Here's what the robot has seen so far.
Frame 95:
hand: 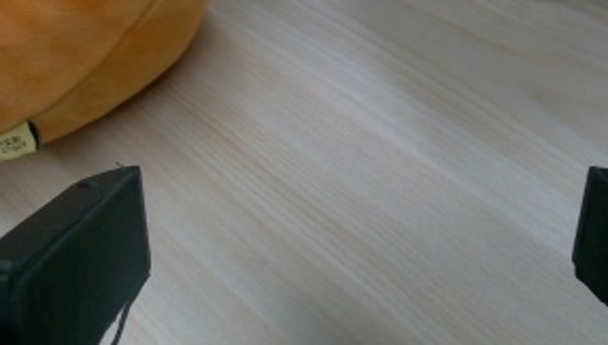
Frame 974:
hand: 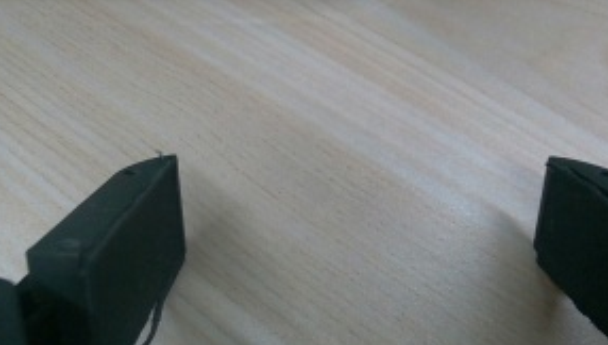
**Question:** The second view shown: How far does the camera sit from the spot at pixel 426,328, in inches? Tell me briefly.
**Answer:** The depth of the spot at pixel 426,328 is 3.8 inches.

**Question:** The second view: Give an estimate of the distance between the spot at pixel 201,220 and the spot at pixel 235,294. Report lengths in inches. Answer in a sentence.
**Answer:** The spot at pixel 201,220 and the spot at pixel 235,294 sit about 0.8 inches from each other.

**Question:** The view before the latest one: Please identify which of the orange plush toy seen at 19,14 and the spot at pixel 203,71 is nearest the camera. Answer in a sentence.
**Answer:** For the orange plush toy seen at 19,14 versus the spot at pixel 203,71, closer to the camera is the orange plush toy seen at 19,14.

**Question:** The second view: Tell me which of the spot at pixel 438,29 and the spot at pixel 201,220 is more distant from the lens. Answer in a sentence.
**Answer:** Comparing how far the spot at pixel 438,29 and the spot at pixel 201,220 are from the camera, the farther is the spot at pixel 438,29.

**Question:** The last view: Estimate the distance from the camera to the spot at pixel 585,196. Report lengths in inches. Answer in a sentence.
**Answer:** Judging by eye, the spot at pixel 585,196 is 2.9 inches from the camera.

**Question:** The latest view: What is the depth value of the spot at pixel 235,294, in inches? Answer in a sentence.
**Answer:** The spot at pixel 235,294 is at a depth of 4.0 inches.

